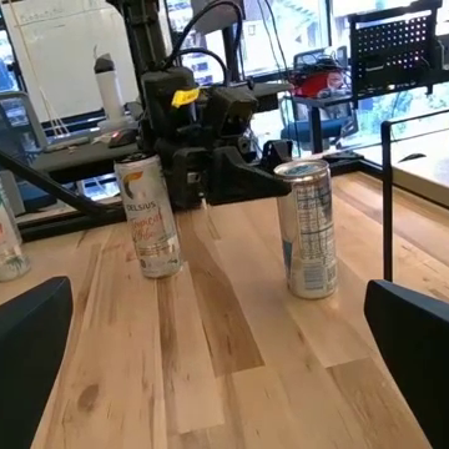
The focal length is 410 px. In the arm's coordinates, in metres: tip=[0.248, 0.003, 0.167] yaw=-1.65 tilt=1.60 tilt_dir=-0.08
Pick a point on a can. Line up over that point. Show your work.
Can: at (306, 231)
Going straight down, the gripper lands: below the picture
Error right in the picture ≈ 0.083 m
Error up in the picture ≈ 0.275 m
Picture right, in the arm's axes = (cos(yaw), sin(yaw)) = (cos(-1.65), sin(-1.65)) = (-0.079, -0.997)
Picture up, in the arm's axes = (-sin(yaw), cos(yaw)) = (0.997, -0.079)
Move = error right × picture right + error up × picture up = 0.083 × (-0.079, -0.997) + 0.275 × (0.997, -0.079) = (0.268, -0.104) m
Target = tip + move = (0.248, 0.003) + (0.268, -0.104) = (0.516, -0.101) m
Distance to move = √(0.268² + (-0.104)²) = 0.287 m
Already lined up (within 0.02 m)? 0.287 ≥ 0.02, so no
